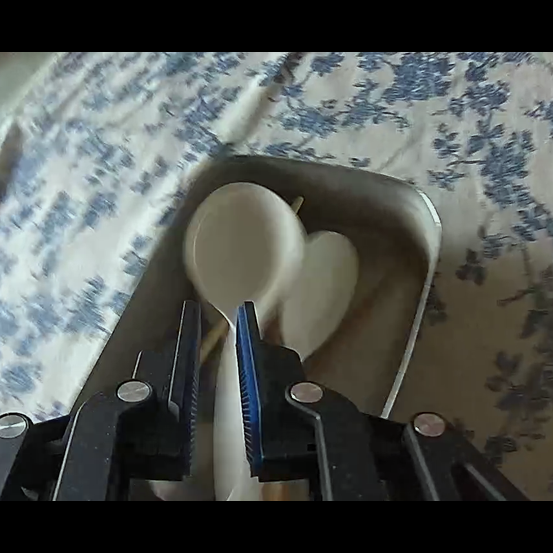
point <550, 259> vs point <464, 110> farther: point <464, 110>
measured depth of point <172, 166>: 0.279 m
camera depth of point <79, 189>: 0.296 m
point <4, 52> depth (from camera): 0.546 m
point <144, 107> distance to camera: 0.322 m
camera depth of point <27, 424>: 0.064 m
